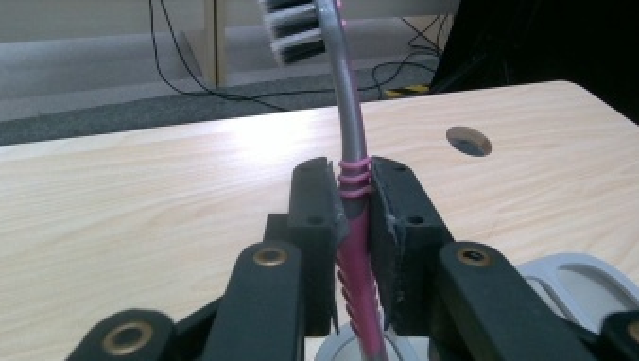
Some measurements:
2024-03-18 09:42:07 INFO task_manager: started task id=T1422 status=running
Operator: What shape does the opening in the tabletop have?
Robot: The opening in the tabletop is round.
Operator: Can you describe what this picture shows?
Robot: A black gripper holds a pink and grey toothbrush upright over a light wooden table, with cables on the floor behind it.
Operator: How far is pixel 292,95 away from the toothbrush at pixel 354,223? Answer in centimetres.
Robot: 154.7
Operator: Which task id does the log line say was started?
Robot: T1422
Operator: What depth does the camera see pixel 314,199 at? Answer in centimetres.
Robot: 8.8
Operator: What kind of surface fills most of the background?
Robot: a light wood-look tabletop
